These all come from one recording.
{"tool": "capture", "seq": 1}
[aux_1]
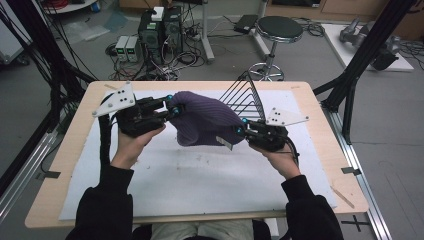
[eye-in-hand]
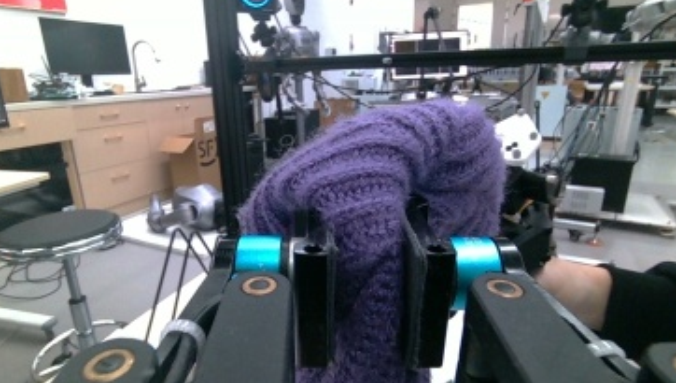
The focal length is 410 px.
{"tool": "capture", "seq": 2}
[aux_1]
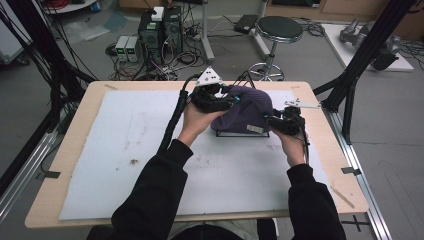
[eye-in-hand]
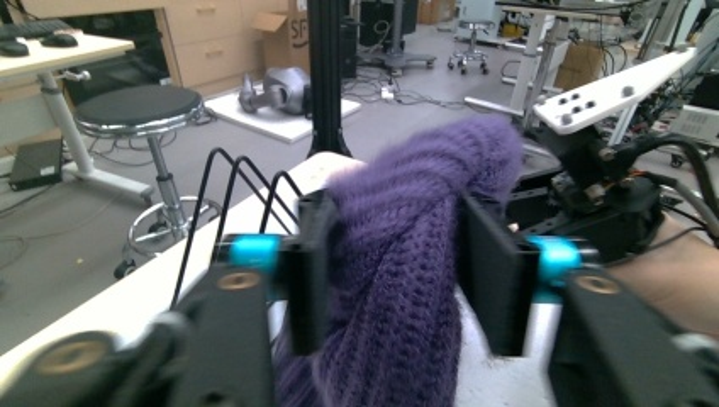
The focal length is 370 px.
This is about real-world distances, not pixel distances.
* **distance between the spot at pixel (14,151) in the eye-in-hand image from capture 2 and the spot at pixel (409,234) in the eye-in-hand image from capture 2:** 2.6 meters
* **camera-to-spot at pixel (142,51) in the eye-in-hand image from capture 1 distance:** 3.5 meters
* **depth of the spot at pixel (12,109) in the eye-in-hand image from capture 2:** 1.4 meters
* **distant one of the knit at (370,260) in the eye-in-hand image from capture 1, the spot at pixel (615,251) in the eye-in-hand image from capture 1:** The spot at pixel (615,251) in the eye-in-hand image from capture 1
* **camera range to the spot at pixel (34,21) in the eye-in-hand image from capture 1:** 2.8 meters
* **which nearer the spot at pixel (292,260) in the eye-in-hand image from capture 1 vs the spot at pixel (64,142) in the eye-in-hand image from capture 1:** The spot at pixel (292,260) in the eye-in-hand image from capture 1
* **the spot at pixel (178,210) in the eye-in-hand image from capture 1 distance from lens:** 2.4 meters
